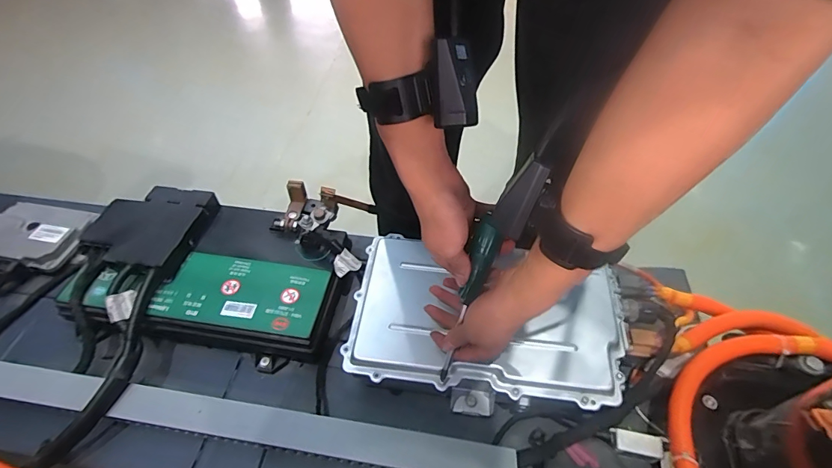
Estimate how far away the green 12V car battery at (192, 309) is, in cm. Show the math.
Edge pixels: (94, 278), (318, 316)
Physical size ≈ 31.2 cm
Size in pixels = √((318 - 94)² + (316 - 278)²) = 227 px
Focal length ≈ 420 px
Distance = focal length × physical size / size in pixels = 420 × 31.2 / 227 = 57.7 cm
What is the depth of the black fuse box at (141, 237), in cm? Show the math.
Edge pixels: (83, 232), (203, 232)
Physical size ≈ 17.7 cm
Size in pixels = 203 - 83 = 120 px
Distance = focal length × physical size / size in pixels = 420 × 17.7 / 120 = 62.0 cm
